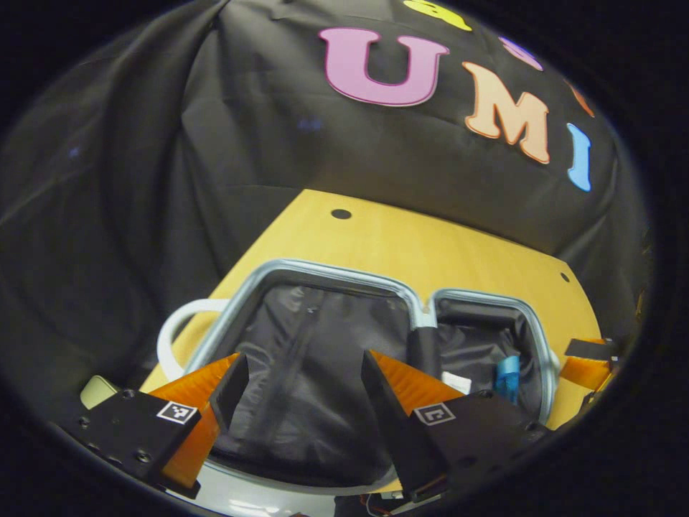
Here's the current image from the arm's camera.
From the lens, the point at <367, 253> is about 18.6 in away.
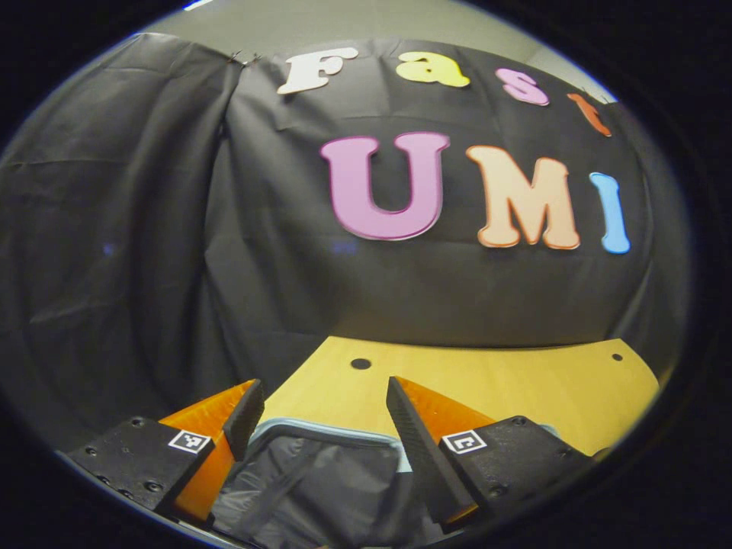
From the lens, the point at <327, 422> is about 14.1 in away.
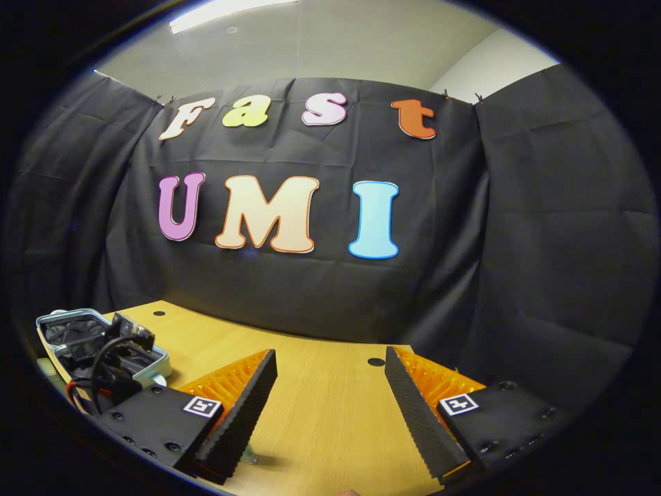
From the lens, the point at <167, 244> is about 30.4 in away.
